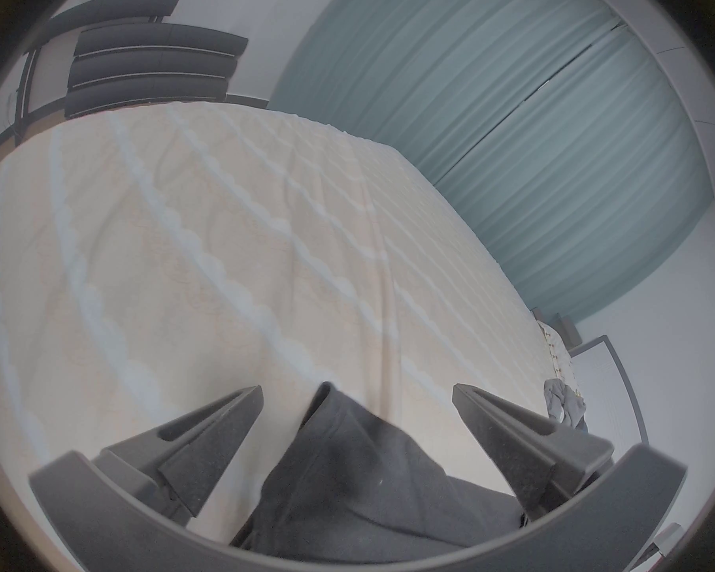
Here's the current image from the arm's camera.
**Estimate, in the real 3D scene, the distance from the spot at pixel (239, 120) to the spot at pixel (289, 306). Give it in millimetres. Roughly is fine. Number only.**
317

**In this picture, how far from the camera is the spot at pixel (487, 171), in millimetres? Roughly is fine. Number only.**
1098

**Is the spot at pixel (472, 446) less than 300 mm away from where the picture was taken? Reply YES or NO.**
YES

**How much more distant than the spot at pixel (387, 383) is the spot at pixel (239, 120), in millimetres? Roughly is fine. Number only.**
81

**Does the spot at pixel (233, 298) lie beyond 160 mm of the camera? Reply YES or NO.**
NO

